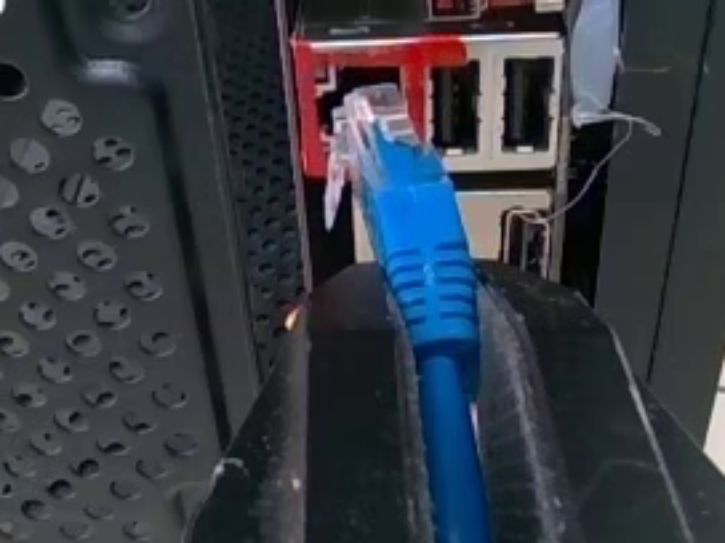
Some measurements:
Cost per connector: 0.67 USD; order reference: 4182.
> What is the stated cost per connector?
The stated cost per connector is 0.67 USD.
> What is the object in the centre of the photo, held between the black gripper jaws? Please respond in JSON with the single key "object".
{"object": "blue ethernet cable"}
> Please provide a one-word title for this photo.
Connection
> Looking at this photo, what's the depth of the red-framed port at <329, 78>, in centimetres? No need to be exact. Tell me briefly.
Approximately 12 centimetres.
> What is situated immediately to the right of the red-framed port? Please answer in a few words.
Two USB ports
